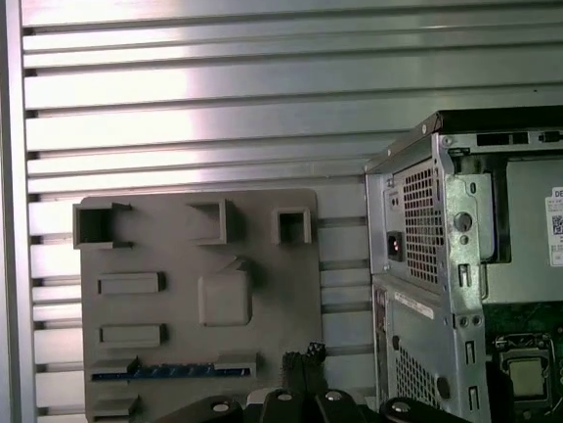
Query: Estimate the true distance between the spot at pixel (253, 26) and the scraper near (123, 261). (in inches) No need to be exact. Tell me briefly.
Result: I can't tell, because I don't see any scraper.
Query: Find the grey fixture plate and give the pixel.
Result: (161, 242)
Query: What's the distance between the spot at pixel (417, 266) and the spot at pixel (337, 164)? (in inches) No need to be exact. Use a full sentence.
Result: The Euclidean distance from the spot at pixel (417, 266) to the spot at pixel (337, 164) measures 5 inches.
